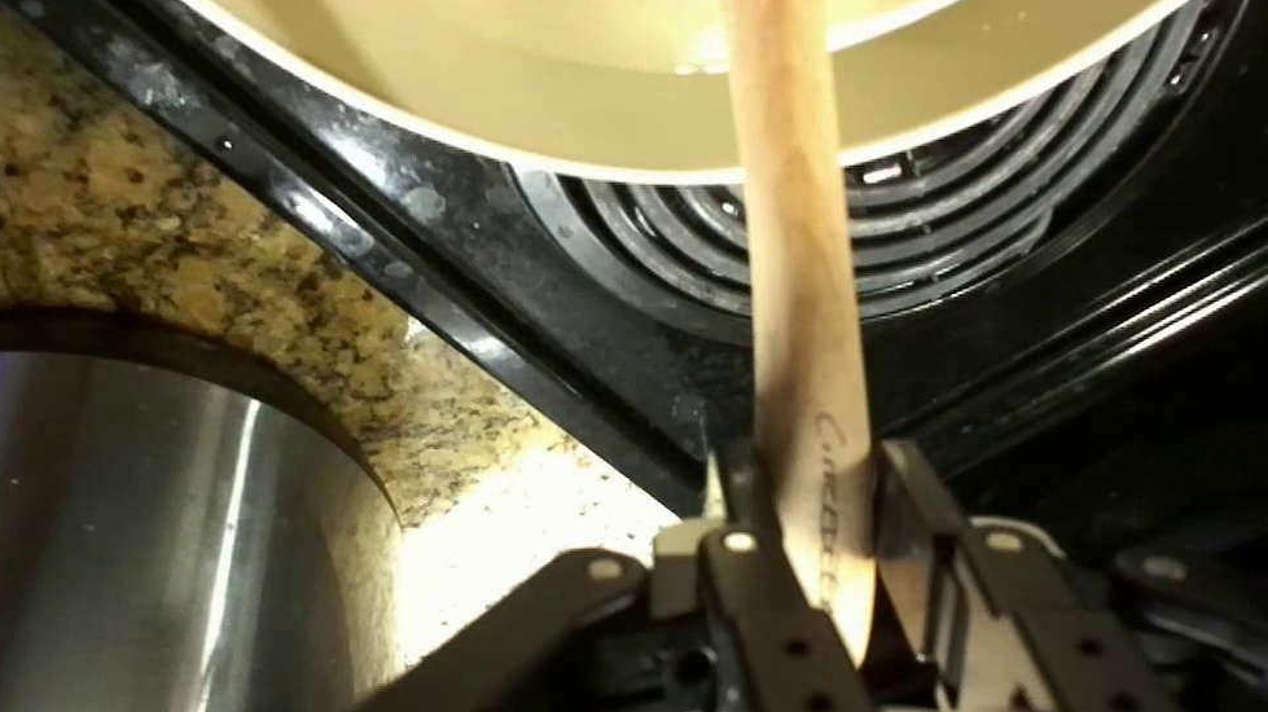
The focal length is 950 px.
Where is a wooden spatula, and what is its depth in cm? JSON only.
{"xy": [810, 359], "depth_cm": 15.7}
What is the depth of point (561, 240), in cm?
29.7
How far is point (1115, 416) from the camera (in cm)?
37.1
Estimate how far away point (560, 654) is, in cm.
10.4
